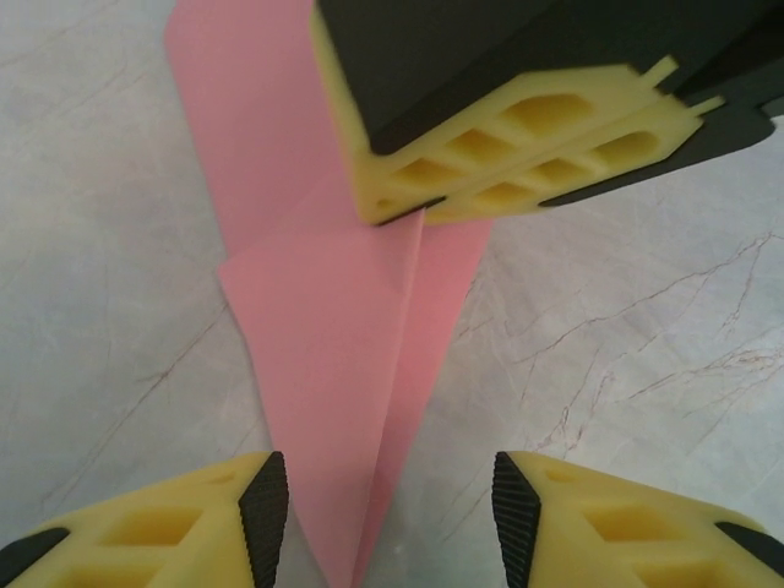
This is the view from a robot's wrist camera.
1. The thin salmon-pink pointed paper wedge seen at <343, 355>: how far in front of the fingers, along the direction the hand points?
around 1.5 in
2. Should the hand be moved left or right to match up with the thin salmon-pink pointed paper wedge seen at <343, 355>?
left
